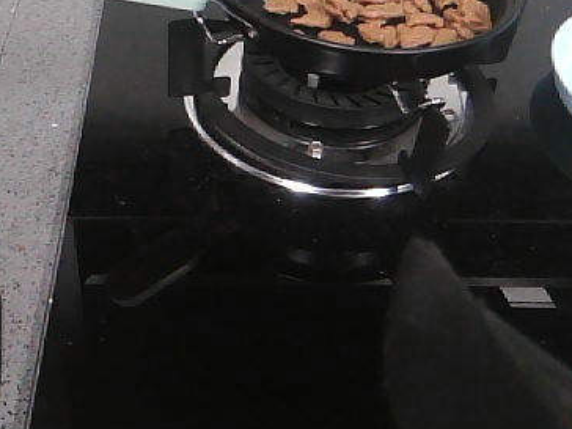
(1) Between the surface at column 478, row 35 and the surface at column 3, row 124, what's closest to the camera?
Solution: the surface at column 478, row 35
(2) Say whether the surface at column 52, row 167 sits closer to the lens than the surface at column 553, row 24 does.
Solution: yes
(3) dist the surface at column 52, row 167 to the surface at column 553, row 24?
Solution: 0.364 metres
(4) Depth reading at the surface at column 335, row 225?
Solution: 0.397 metres
